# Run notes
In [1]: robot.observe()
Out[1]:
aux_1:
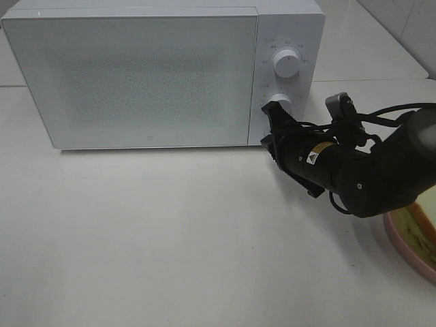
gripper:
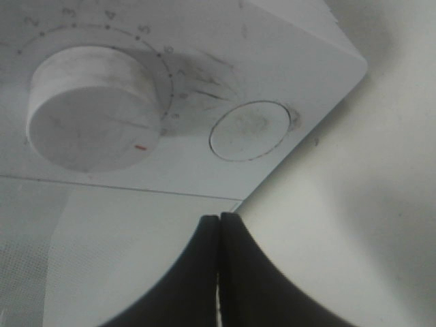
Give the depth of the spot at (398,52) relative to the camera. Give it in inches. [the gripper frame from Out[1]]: 5.8 in
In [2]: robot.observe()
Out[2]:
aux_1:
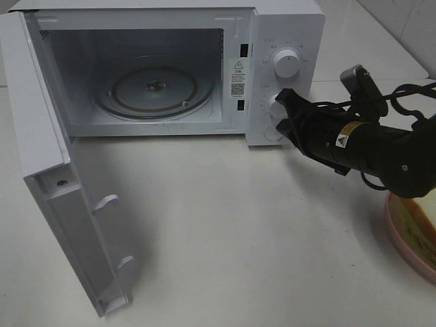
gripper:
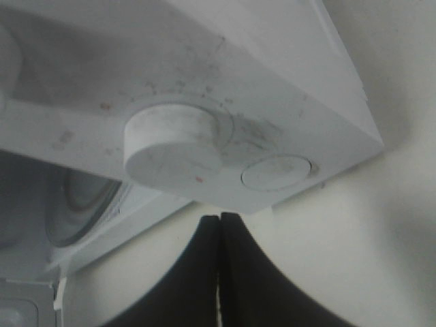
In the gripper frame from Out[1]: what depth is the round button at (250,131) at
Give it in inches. 5.7 in
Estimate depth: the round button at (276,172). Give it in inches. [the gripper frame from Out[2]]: 6.8 in
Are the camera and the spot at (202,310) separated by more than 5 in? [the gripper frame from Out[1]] nope
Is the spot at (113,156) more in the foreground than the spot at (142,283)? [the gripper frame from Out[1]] yep
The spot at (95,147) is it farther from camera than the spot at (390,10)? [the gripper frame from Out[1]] nope
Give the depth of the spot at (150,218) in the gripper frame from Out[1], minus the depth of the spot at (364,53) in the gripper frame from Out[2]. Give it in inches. -1.6 in
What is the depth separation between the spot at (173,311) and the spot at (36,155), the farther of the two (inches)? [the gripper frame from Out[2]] 3.0 in
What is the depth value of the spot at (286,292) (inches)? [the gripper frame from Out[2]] 2.8 in
